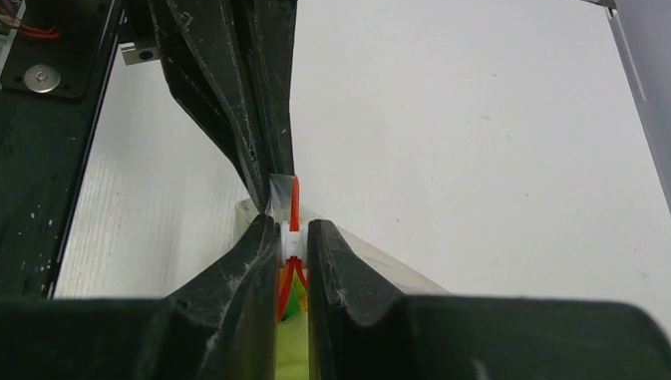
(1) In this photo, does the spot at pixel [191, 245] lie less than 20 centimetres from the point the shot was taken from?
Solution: Nope.
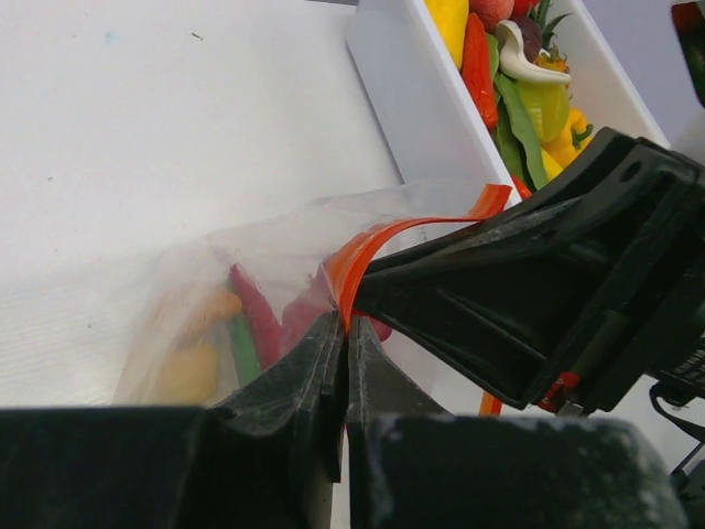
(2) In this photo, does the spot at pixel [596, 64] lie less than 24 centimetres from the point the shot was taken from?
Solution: Nope.
